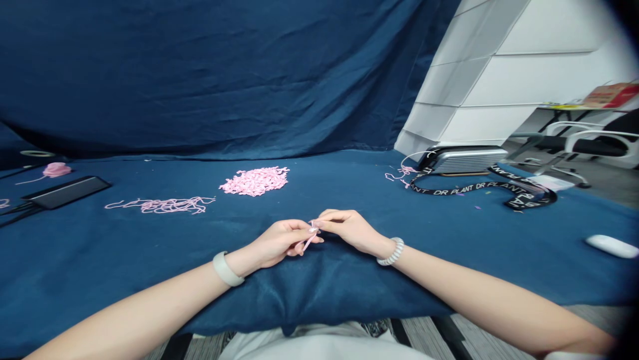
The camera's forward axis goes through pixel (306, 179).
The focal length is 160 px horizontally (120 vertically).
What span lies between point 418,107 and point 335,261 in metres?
0.709

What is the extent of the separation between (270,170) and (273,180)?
6.5cm

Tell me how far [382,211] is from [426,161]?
301 millimetres

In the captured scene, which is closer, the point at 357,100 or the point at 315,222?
the point at 315,222

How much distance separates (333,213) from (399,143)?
0.649m

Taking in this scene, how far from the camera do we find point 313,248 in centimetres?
29.1

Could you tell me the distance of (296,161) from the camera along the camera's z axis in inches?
25.74

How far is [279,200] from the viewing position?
1.388 ft

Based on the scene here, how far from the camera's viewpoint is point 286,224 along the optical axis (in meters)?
0.273

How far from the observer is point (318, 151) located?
26.98 inches

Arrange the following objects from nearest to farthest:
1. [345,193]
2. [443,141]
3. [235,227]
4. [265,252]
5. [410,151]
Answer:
1. [265,252]
2. [235,227]
3. [345,193]
4. [443,141]
5. [410,151]

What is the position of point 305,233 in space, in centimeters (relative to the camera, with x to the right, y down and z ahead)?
(-0.2, 11.4, 24.9)

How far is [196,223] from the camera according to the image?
0.350m

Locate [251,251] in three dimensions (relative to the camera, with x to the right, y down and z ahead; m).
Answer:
(-0.080, 0.137, 0.225)

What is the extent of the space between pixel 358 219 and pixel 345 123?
534mm

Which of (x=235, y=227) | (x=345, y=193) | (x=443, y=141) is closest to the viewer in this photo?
(x=235, y=227)

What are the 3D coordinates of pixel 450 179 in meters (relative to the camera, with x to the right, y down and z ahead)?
(0.465, 0.001, 0.510)

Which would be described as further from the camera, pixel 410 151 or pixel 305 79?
pixel 410 151

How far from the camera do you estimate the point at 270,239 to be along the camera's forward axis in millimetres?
238

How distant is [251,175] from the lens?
1.691 ft

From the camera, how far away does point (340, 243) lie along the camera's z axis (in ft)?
0.979

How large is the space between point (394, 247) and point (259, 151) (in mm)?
618

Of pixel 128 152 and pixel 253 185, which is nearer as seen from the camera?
pixel 253 185
